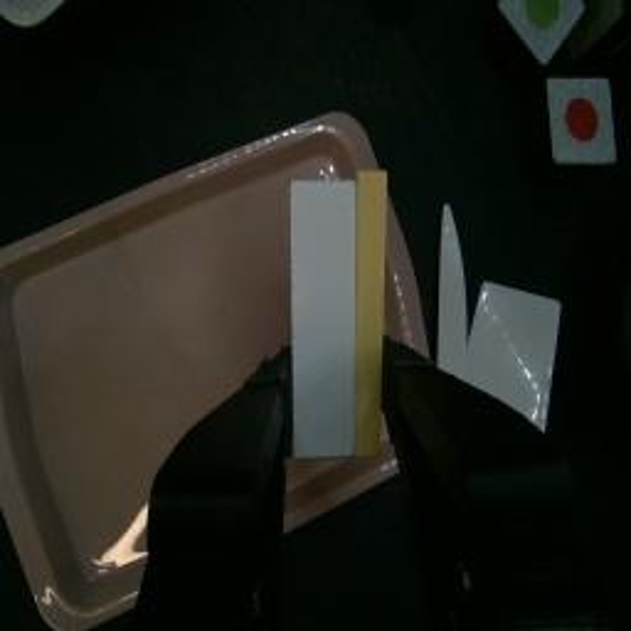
How far away from the viewer does point [191, 319] sit? Report lengths in cm. Format: JSON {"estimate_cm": 19.7}
Using depth, how far is point [176, 57] from the pink tray located at [146, 321]? Report lengths in cm. Format: JSON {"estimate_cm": 10.8}
In the actual world, point [590, 99] is how far from point [333, 82]? Report lengths in cm. Format: JSON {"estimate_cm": 13.8}
Could you tell me how far apart point [499, 383] and point [191, 319] really are? Report lengths in cm. Format: JSON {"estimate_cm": 16.3}
Estimate the distance from the camera to the pink tray located at [146, 321]. Report lengths in cm. Format: JSON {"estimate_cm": 19.6}
Give the depth of point [176, 57] relative to the camera. Report lengths in cm. Format: JSON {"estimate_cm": 20.8}
